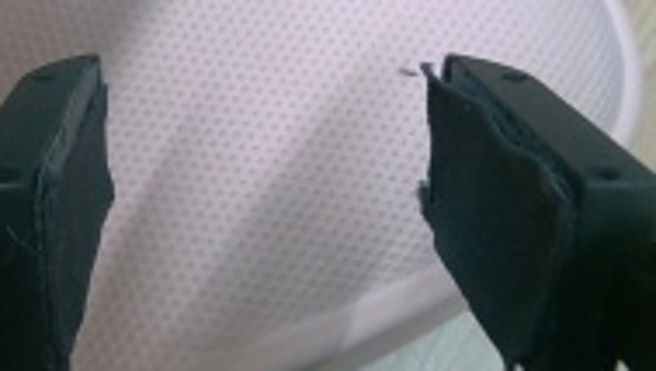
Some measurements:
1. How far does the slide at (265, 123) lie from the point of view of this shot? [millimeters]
144 mm
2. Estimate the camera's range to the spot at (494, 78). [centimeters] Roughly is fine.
11 cm
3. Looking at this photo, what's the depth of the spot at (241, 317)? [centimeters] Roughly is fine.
13 cm
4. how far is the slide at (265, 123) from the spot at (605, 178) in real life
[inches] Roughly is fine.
3 in
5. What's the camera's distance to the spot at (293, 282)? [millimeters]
138 mm
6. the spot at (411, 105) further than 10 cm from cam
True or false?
True
